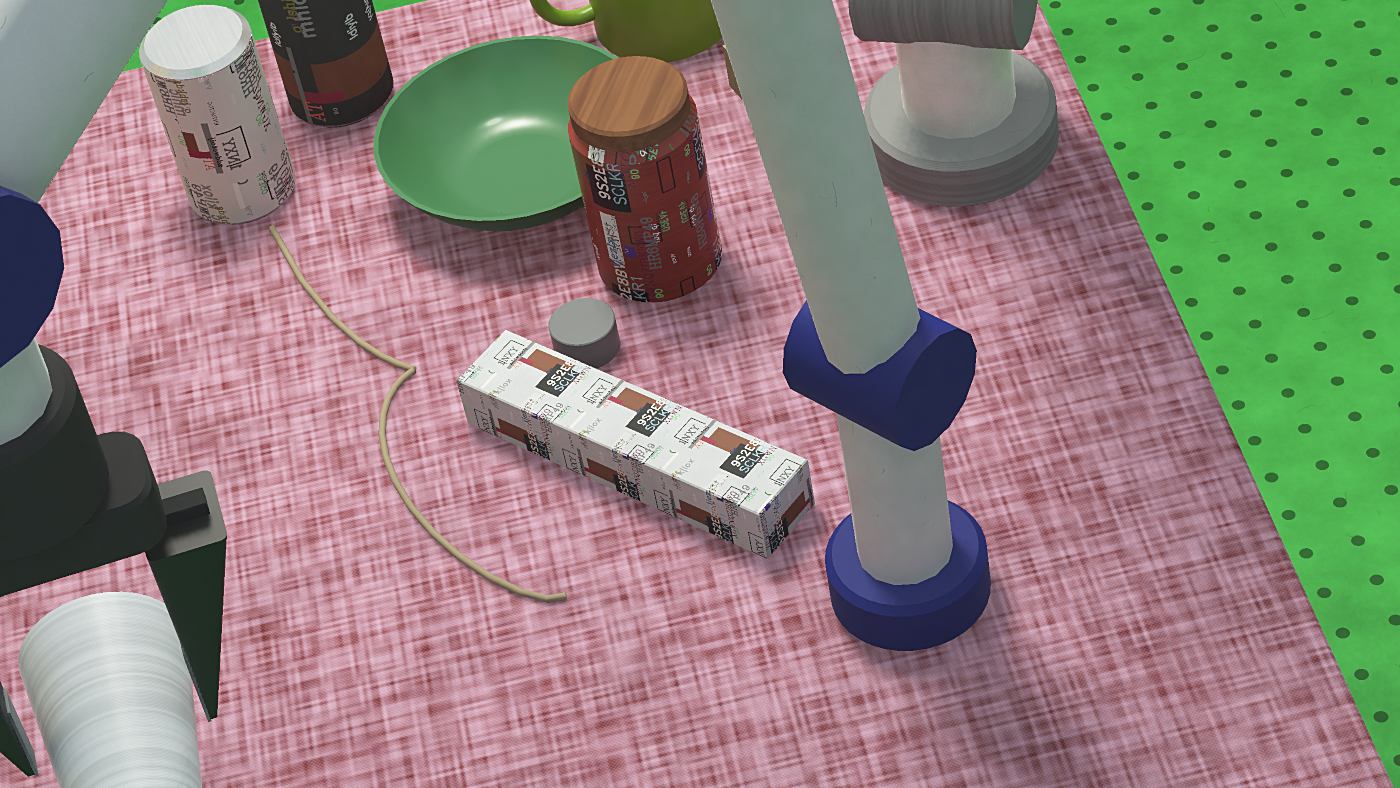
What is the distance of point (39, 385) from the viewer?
1032 millimetres

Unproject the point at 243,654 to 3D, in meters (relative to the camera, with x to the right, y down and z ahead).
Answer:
(-0.239, 0.136, 1.644)

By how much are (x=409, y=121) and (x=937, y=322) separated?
1.711 feet

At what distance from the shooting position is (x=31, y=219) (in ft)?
3.21

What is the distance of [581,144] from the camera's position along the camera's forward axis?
67.54 inches

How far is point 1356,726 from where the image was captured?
1515mm

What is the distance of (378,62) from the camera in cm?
191.7

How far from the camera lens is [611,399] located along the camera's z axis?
1687mm

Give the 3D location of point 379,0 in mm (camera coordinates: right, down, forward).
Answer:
(-344, -422, 3368)

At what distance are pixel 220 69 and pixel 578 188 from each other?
0.724ft

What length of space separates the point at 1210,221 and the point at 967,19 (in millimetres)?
1289

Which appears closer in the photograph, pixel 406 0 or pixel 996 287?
pixel 996 287

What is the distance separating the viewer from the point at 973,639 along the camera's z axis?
62.37 inches

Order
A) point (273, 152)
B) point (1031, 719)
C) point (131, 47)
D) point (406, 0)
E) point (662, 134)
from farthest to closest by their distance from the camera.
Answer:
1. point (406, 0)
2. point (273, 152)
3. point (662, 134)
4. point (1031, 719)
5. point (131, 47)

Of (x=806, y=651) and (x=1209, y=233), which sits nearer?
(x=806, y=651)

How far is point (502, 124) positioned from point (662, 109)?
0.23 metres

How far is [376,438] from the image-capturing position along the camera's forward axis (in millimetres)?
1741

